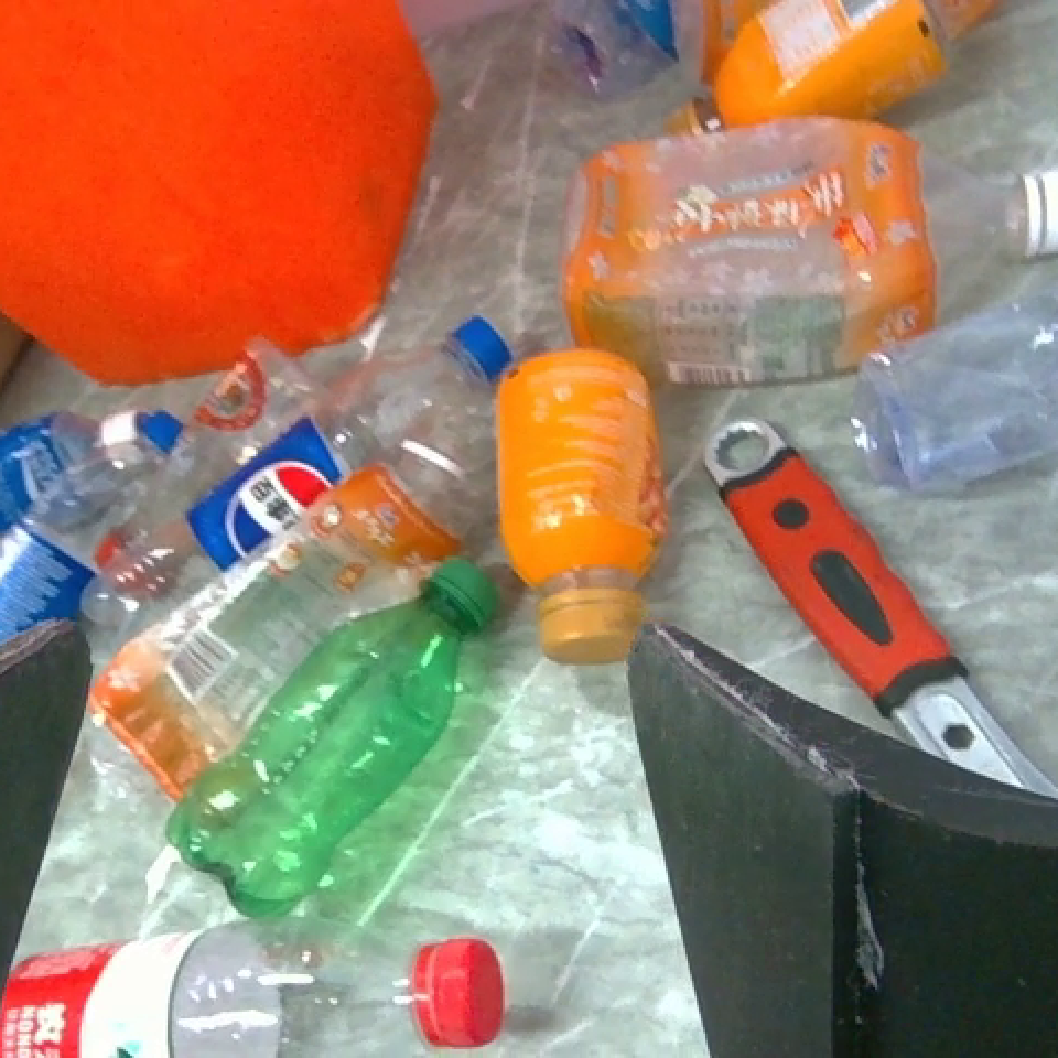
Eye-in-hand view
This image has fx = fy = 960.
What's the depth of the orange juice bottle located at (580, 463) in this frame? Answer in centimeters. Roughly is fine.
36 cm
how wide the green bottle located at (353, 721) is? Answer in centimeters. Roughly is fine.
6 cm
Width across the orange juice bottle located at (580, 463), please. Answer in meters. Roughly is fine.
0.06 m
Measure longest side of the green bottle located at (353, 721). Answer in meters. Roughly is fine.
0.15 m
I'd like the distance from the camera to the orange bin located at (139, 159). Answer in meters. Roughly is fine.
0.45 m
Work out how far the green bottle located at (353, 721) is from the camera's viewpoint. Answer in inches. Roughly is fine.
14 in
